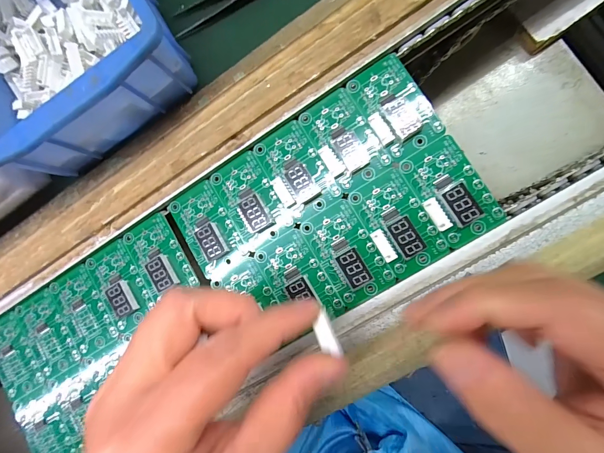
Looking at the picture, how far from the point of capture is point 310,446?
1.238ft

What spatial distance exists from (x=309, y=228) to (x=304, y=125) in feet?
0.22

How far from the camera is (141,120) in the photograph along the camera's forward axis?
20.9cm

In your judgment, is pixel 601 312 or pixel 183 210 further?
pixel 183 210

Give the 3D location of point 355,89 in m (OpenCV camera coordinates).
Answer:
(0.035, -0.089, 0.203)

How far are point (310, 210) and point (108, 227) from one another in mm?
146

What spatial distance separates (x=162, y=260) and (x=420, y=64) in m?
0.26

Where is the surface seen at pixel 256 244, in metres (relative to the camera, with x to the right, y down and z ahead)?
(-0.031, 0.012, 0.212)

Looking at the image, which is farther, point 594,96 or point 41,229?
point 594,96

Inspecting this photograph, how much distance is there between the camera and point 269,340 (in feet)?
0.39

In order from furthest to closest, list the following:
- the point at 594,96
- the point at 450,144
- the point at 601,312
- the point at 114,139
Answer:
the point at 594,96
the point at 114,139
the point at 450,144
the point at 601,312

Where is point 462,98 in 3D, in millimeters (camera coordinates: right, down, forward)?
(151, -120, 293)

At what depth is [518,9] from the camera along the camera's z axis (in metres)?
0.27

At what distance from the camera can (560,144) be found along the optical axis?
10.98 inches

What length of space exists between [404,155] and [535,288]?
11.3 cm

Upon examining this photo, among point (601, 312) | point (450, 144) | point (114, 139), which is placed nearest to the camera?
point (601, 312)

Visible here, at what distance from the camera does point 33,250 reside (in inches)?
9.07

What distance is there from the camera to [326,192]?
203 mm

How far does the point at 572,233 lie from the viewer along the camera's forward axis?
6.65 inches

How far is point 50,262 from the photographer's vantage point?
0.759ft

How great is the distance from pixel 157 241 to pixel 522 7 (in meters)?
0.35

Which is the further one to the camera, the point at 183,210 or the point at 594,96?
the point at 594,96

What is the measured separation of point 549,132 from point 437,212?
0.19m
